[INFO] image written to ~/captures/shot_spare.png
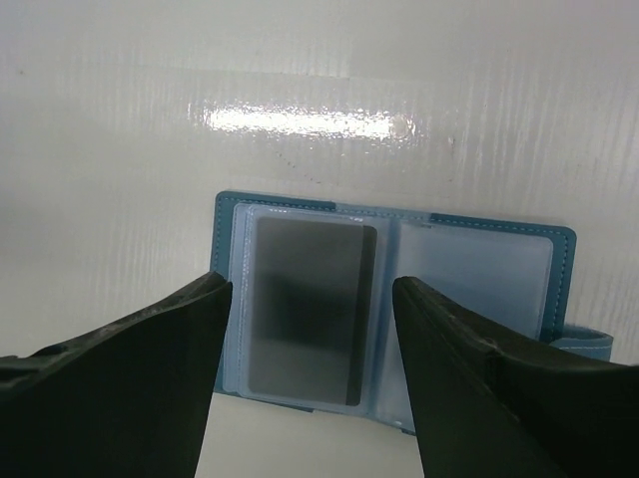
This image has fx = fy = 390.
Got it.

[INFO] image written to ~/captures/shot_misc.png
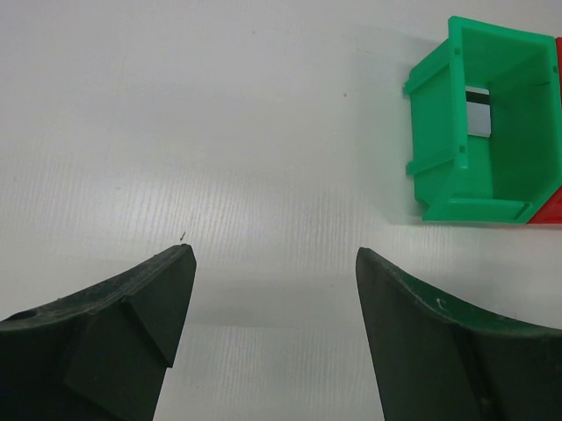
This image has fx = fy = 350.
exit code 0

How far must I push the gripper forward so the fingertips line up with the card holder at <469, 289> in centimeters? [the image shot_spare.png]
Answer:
About 1.2 centimetres
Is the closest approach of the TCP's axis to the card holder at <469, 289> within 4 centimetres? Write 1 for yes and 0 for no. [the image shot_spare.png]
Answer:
0
